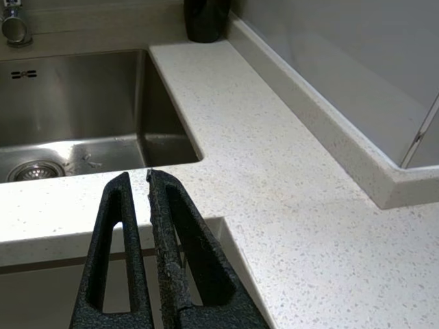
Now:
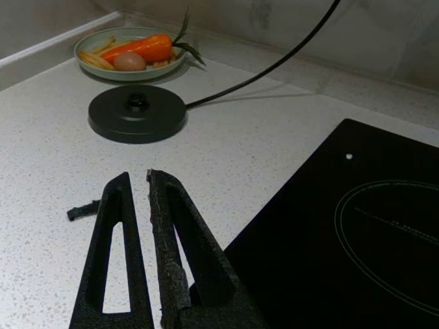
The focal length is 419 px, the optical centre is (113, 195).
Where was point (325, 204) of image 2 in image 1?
out of view
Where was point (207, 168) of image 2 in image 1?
out of view
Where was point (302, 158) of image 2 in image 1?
out of view
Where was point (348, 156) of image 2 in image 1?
out of view
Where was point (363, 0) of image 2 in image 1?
out of view
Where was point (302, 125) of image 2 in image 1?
out of view
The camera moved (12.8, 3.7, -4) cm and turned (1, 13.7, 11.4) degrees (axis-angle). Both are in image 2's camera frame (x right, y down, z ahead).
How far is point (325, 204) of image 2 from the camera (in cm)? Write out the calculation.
Same point in image 1: out of view, so can't triangulate
Estimated depth ≈ 45.7 cm
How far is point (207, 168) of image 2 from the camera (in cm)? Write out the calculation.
Same point in image 1: out of view, so can't triangulate
Estimated depth ≈ 51.7 cm
